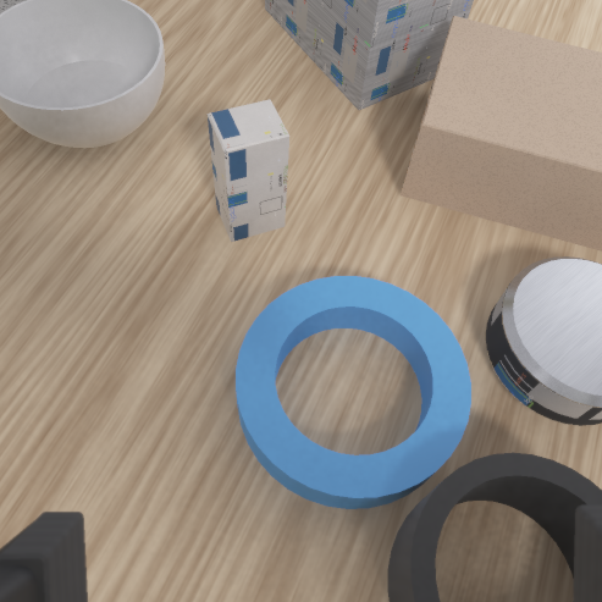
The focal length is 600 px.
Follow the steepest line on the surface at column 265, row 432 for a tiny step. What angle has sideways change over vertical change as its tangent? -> approx. 90°
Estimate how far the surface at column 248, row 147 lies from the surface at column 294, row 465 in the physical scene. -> approx. 15 centimetres
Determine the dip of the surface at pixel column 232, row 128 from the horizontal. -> approx. 0°
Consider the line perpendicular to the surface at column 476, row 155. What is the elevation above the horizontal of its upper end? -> approx. 0°
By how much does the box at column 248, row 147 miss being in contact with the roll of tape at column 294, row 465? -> approx. 5 centimetres
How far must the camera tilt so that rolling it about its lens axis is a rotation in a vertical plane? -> approx. 60°
